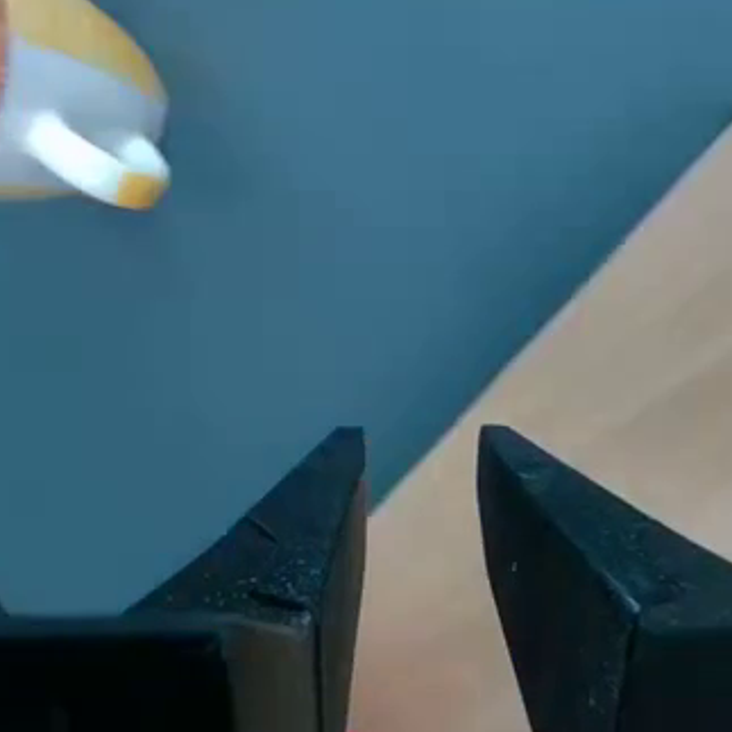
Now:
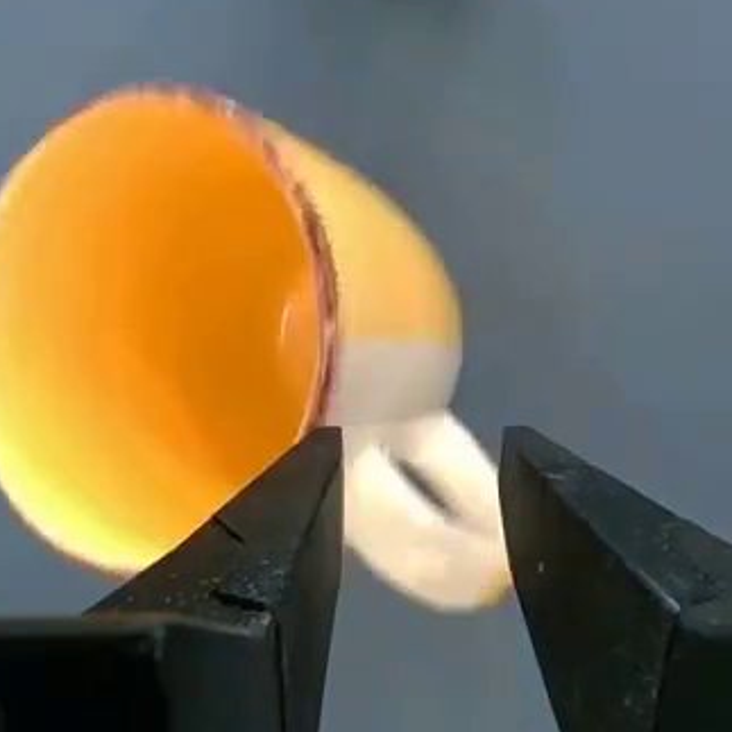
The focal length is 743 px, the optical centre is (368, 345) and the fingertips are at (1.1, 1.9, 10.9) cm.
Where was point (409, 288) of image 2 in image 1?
[76, 24]
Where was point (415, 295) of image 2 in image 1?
[83, 30]
